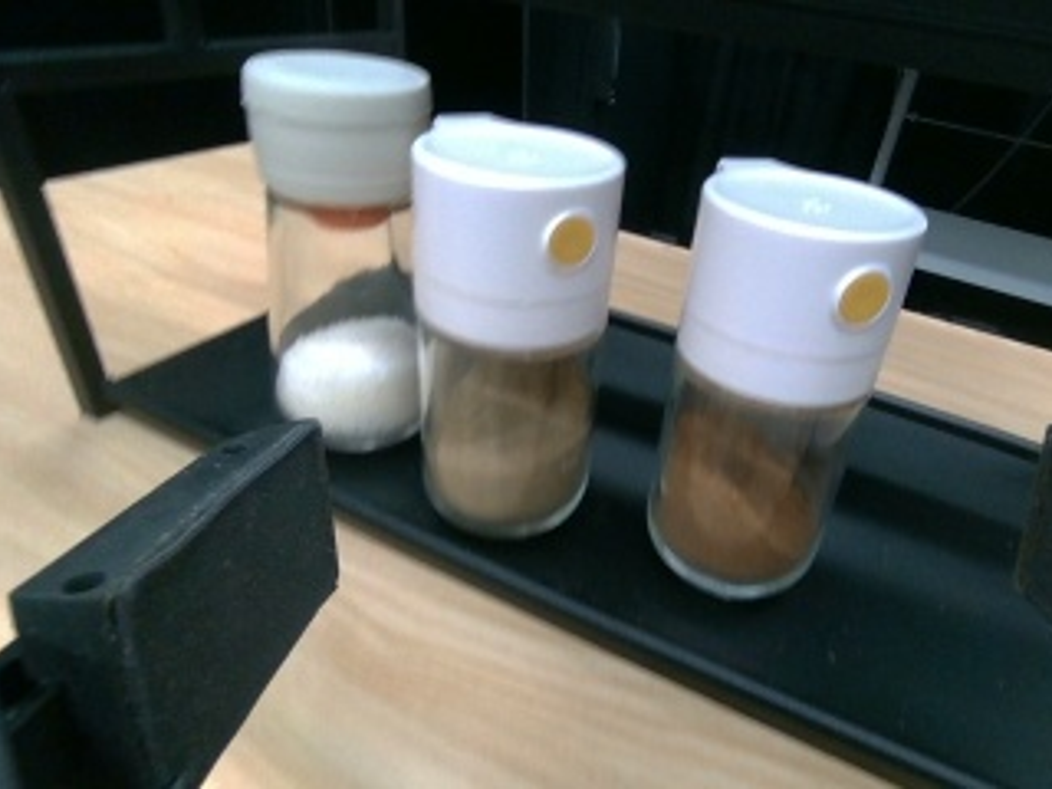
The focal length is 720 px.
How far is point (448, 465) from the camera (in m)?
0.236
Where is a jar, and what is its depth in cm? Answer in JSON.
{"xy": [517, 182], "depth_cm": 17.8}
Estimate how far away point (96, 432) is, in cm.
28.9
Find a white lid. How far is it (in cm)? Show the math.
Pixel: (807, 238)
Endpoints: (695, 263), (897, 311)
Span in pixels = √((897 − 695)² + (311 − 263)²) = 208 px
True span ≈ 5.3 cm
Distance from the camera = focal length × true span ÷ span in pixels = 720 × 5.3 ÷ 208 = 18.3 cm
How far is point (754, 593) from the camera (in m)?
0.231
